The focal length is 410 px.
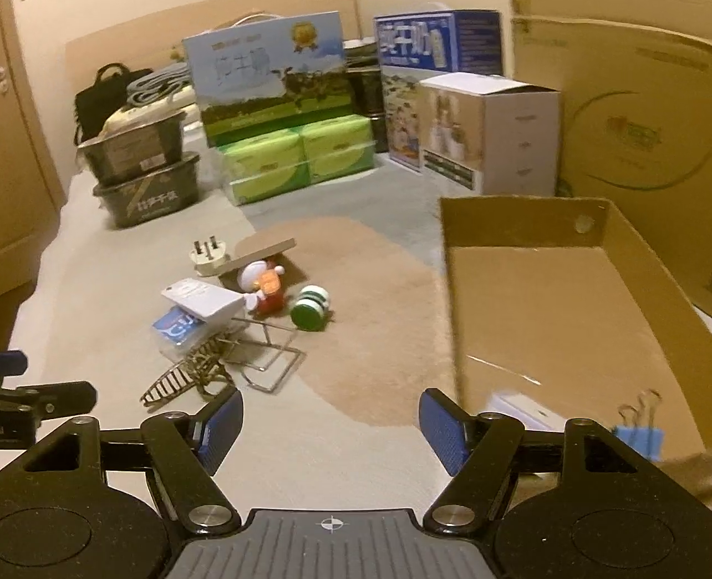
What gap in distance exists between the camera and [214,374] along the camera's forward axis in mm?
341

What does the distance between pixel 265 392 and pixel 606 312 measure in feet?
1.06

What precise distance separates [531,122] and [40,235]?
1.95 meters

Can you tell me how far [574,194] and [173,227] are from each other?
23.15 inches

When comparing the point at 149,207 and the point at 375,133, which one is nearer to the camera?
the point at 149,207

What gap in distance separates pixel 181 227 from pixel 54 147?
1345 millimetres

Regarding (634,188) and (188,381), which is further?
(634,188)

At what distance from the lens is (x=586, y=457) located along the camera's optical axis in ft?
0.25

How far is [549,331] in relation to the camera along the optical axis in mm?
344

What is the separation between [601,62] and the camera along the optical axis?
344mm

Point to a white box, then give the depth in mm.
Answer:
(521,407), 234 mm

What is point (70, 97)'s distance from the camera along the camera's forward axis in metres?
1.29

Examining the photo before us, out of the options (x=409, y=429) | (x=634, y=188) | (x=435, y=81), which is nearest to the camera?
(x=409, y=429)

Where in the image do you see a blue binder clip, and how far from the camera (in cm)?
(637, 437), 22.5 cm

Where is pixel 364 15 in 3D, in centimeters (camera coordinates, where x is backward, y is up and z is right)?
(-165.5, 129.0, 5.8)

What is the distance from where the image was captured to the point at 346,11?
163.4 centimetres

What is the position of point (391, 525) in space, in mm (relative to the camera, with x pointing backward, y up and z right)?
(-55, -35, 6)

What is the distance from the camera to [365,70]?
697 mm

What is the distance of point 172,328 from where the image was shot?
355 millimetres

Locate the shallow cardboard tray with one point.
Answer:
(454,301)
